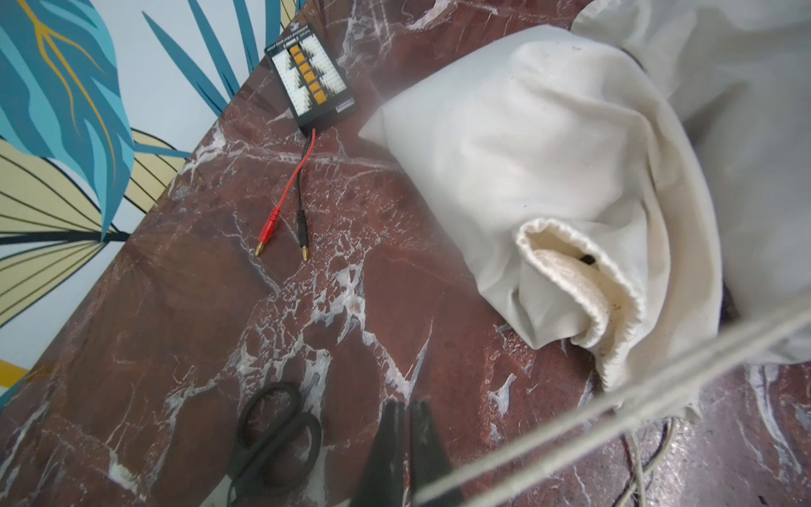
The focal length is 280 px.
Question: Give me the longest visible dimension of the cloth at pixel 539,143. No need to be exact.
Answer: around 22 cm

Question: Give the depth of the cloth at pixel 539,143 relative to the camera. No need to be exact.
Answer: around 18 cm

